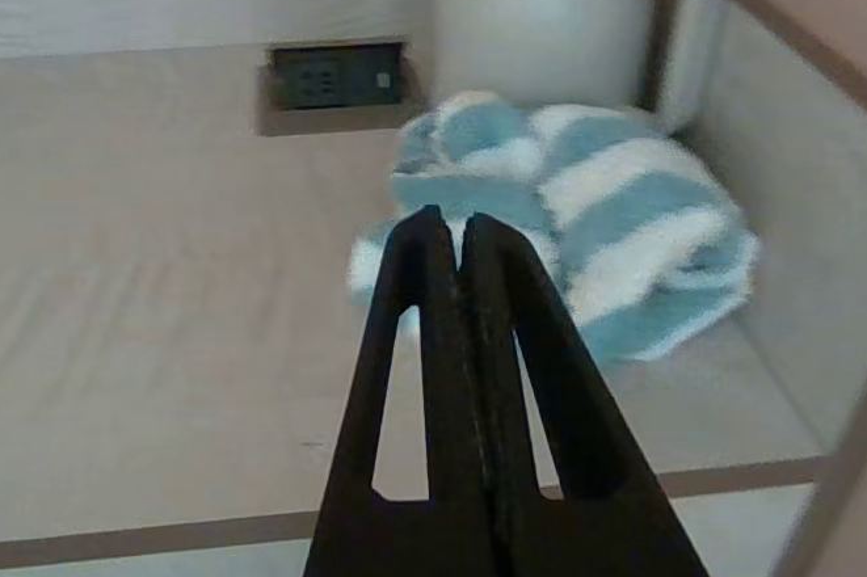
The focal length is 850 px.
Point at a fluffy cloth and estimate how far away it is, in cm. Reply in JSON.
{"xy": [623, 213], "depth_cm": 40.6}
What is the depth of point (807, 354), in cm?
43.0
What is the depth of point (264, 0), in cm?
78.4
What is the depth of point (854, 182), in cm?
37.9
